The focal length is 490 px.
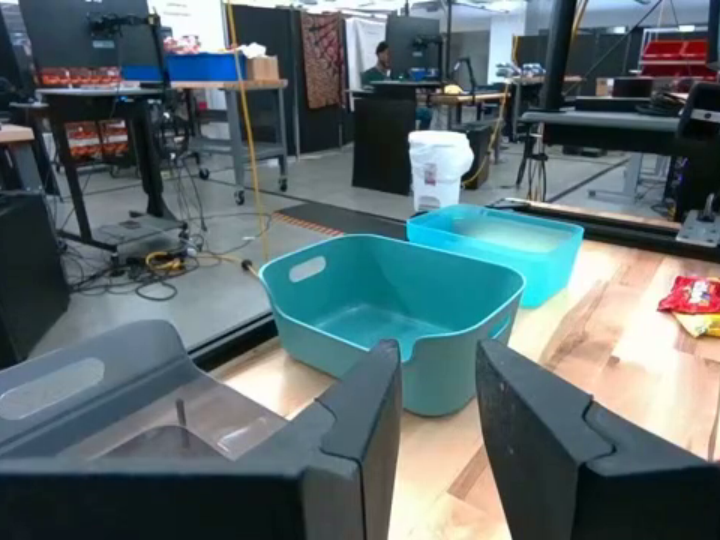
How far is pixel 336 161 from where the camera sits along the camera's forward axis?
19.431 ft

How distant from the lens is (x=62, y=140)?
9.048 ft

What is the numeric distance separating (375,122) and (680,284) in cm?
421.8

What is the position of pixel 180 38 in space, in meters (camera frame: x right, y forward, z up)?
(-1.482, 4.142, 1.925)

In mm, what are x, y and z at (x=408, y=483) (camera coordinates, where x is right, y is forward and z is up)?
(30, 298, -133)

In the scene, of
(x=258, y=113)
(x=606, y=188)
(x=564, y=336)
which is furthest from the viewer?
(x=258, y=113)

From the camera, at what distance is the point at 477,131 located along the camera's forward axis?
13.752ft

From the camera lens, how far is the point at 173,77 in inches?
137.83

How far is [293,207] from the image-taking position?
422.2cm

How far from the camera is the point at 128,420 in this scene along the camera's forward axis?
338 millimetres

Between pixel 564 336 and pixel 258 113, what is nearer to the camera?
pixel 564 336

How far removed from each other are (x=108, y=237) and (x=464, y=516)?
135.39 inches

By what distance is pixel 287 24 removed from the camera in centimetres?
534.5

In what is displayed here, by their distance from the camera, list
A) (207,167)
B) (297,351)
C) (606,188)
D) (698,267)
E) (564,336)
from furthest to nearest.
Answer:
1. (207,167)
2. (606,188)
3. (698,267)
4. (564,336)
5. (297,351)

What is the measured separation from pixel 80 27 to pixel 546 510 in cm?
328.6

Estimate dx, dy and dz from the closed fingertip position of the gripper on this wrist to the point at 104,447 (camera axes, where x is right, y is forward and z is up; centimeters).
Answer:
(-18.3, 21.4, -9.5)

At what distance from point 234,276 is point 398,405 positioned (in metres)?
2.86

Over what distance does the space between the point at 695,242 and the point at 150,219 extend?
3.55 metres

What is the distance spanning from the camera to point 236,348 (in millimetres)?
443

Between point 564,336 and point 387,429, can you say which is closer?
point 387,429

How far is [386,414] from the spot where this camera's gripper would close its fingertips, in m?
0.04

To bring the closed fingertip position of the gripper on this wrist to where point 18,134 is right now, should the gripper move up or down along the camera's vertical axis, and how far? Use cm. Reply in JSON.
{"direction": "up", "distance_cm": 58.1}

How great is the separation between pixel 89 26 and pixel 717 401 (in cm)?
321.1

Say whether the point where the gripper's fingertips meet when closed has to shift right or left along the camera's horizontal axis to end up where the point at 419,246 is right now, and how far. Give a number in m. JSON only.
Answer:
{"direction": "right", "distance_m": 0.039}

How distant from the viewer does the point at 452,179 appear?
12.655ft

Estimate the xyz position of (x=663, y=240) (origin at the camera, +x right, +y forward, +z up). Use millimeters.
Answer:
(429, 653, 42)

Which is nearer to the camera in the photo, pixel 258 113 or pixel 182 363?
pixel 182 363
